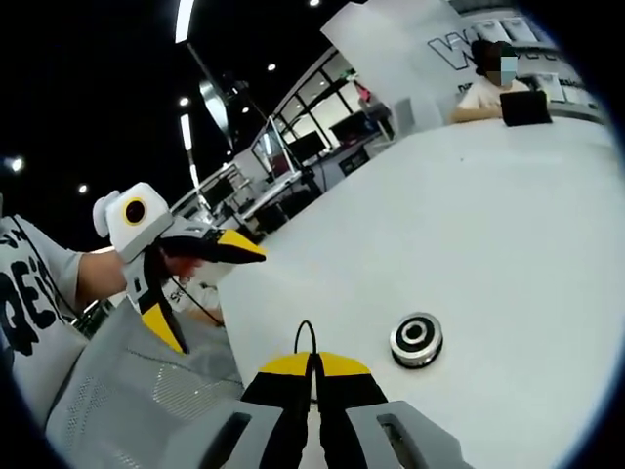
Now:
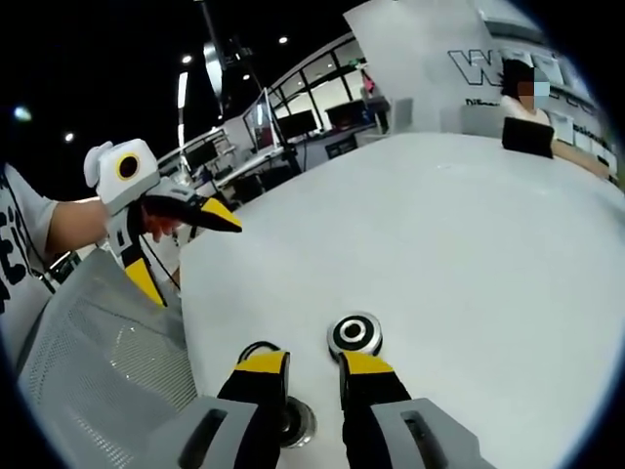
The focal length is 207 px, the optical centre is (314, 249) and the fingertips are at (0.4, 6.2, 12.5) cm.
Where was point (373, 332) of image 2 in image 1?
[434, 332]
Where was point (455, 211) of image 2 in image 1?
[480, 200]
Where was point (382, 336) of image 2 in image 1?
[442, 335]
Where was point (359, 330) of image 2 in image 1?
[421, 331]
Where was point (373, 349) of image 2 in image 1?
[433, 349]
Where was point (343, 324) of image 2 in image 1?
[404, 327]
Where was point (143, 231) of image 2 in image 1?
[169, 274]
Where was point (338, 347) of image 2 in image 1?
[401, 349]
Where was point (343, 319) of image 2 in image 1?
[403, 322]
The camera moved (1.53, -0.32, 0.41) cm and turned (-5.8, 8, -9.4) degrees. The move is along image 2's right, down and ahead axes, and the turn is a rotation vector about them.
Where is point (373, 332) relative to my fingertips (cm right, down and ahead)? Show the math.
In image 1: (434, 332)
Lens distortion: too large to triangulate
Depth ≈ 13.8 cm
Right of the camera ≈ 4.3 cm
Down from the camera ≈ 6.1 cm
From the fingertips = (right, down, depth) - fingertips = (4.3, 6.1, 13.8) - (0.4, 6.2, 12.5) = (3.9, -0.1, 1.3) cm
Is that point where the fingertips would close? maybe
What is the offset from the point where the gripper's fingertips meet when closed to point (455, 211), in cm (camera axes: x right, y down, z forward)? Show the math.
In image 1: (480, 200)
Lens distortion: too large to triangulate
Depth ≈ 25.2 cm
Right of the camera ≈ 21.0 cm
Down from the camera ≈ -5.6 cm
From the fingertips = (right, down, depth) - fingertips = (21.0, -5.6, 25.2) - (0.4, 6.2, 12.5) = (20.6, -11.8, 12.7) cm
Is that point where the fingertips would close? no
